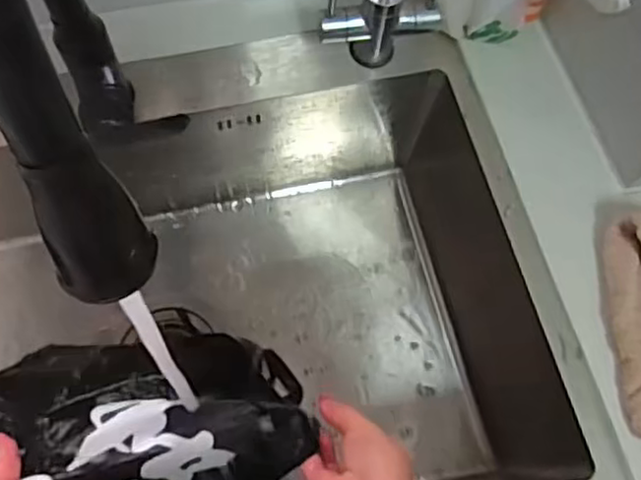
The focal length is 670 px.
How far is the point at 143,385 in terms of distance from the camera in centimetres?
49.4

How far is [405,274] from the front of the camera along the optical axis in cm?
75.1

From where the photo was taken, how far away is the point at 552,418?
0.553 m

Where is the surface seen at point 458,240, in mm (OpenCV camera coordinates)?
(130, -3, 670)

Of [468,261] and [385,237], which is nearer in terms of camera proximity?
[468,261]

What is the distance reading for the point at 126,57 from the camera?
0.636 meters

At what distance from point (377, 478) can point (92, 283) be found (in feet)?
0.725

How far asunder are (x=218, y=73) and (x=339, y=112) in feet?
0.442

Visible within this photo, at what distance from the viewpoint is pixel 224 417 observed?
0.498 meters

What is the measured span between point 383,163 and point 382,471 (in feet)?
1.277

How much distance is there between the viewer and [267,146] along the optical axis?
0.726 meters

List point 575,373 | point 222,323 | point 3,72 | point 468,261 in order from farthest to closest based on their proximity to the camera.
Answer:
point 222,323
point 468,261
point 575,373
point 3,72

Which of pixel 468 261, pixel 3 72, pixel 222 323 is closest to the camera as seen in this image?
pixel 3 72

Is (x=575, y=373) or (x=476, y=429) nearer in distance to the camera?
(x=575, y=373)

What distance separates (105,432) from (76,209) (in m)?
0.242

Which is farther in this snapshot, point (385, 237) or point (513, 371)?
point (385, 237)

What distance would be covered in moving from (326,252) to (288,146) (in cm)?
12.6

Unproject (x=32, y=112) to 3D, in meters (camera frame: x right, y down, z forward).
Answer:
(-0.106, -0.047, 0.234)

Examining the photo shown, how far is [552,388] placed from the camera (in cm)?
54.4

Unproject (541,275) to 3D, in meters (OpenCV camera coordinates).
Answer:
(0.174, 0.025, 0.567)

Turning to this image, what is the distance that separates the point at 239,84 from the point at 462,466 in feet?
1.419

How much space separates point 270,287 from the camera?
2.444ft

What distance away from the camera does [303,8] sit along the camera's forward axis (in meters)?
0.618
